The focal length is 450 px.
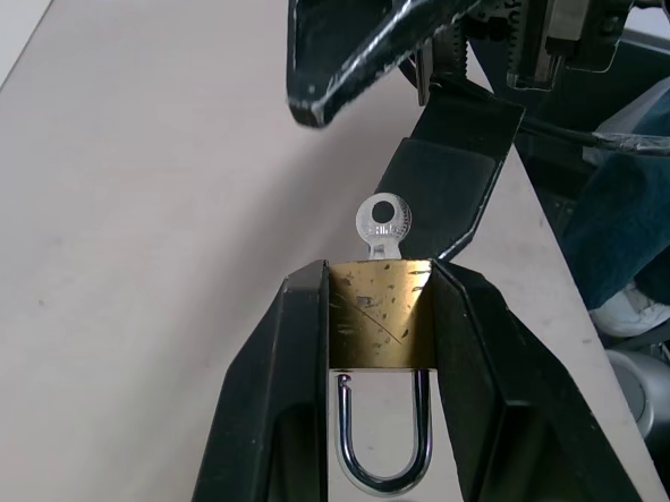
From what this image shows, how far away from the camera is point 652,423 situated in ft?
1.083

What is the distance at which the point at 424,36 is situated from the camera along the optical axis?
68 mm

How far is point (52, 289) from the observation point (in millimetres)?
234

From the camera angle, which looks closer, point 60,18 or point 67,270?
point 67,270

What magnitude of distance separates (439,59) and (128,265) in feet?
0.651

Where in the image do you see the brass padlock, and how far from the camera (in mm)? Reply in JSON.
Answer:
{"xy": [379, 326], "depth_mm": 95}

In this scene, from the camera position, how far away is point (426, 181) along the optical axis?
12.2 cm

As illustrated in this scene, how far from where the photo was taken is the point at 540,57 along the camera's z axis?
0.113m

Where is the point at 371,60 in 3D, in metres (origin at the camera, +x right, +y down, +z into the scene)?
(0.005, -0.028, 0.066)

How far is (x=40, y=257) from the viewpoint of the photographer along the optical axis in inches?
9.66

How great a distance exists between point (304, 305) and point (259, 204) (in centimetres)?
21.4

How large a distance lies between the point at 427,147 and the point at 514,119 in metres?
0.028

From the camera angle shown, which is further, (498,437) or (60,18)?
(60,18)

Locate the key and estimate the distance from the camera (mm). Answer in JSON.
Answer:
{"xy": [381, 222], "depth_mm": 110}

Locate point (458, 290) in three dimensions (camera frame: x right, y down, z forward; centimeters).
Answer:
(2.2, 0.7, 8.1)

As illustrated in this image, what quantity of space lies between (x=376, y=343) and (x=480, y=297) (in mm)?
26

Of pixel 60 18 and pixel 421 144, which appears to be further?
pixel 60 18

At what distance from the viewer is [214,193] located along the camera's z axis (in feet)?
0.942

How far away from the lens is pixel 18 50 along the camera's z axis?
37.6cm
